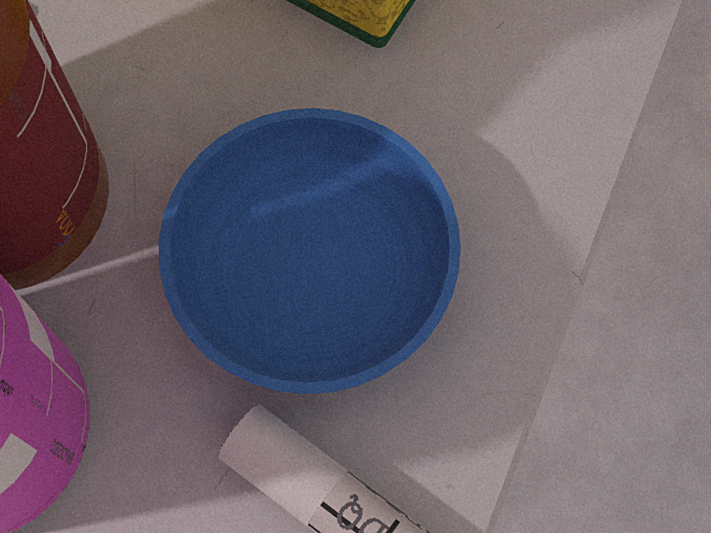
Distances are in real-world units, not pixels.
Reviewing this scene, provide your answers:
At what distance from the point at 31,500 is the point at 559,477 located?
997 millimetres

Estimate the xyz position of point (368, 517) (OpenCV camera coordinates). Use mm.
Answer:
(3, 65, 311)

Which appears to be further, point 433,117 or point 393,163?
point 433,117

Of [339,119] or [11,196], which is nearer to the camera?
[11,196]

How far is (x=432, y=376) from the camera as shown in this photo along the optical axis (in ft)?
1.12

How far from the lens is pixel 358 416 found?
33.8cm

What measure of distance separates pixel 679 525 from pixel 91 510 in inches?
39.77

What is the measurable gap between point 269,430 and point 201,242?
0.06 metres

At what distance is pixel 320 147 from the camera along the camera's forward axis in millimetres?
350

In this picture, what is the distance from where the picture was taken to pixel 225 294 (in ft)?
1.13

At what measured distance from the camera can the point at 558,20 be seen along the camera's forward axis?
378 mm

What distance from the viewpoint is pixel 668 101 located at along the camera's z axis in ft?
4.54

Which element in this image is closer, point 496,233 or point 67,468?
point 67,468

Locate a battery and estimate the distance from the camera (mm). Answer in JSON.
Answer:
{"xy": [307, 479], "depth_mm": 314}

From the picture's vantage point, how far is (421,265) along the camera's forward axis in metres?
0.34

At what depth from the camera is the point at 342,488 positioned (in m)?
0.31

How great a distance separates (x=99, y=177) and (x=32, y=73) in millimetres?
73

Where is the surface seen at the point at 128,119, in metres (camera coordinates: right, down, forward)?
(-0.069, -0.045, 0.367)
